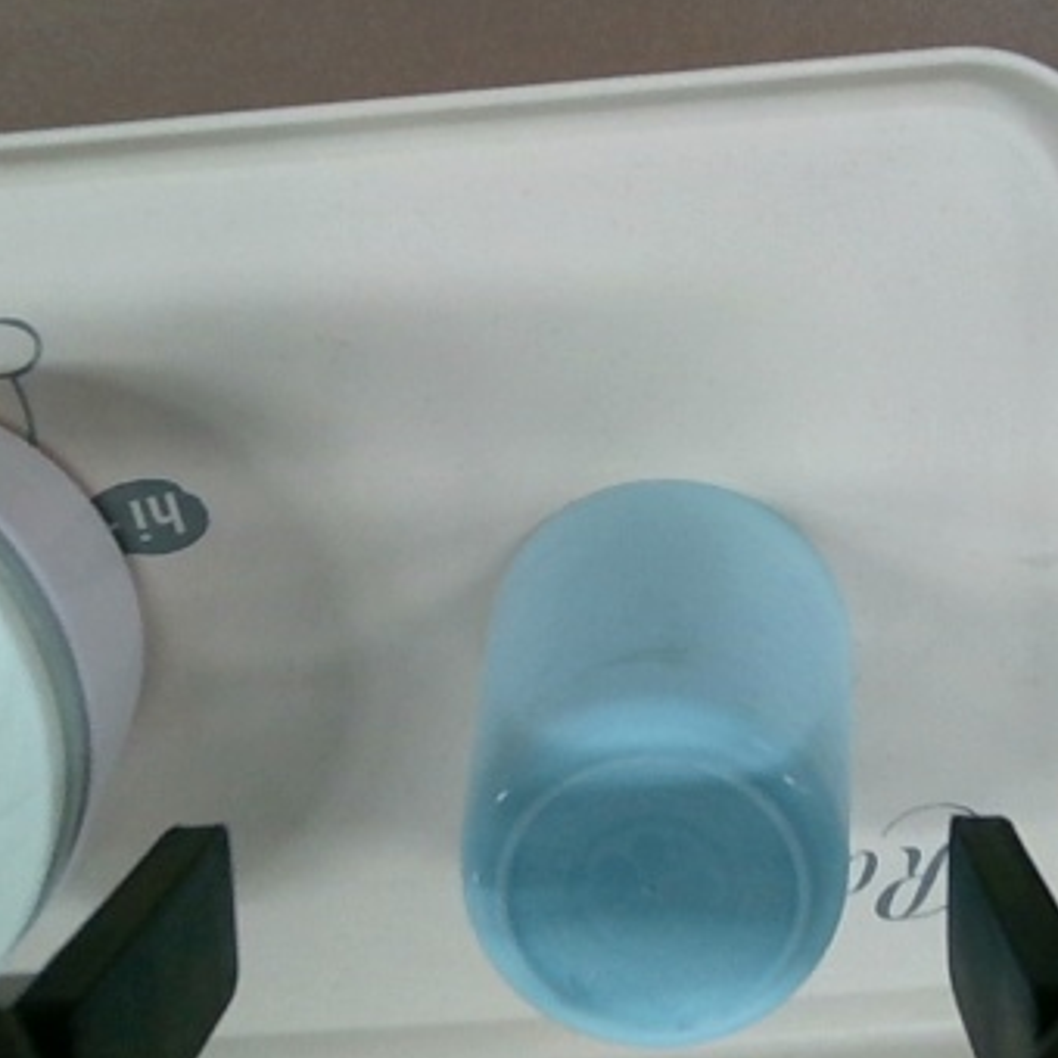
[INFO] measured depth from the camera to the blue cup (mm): 162
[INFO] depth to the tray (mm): 232
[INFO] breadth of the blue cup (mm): 55
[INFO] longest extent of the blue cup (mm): 102
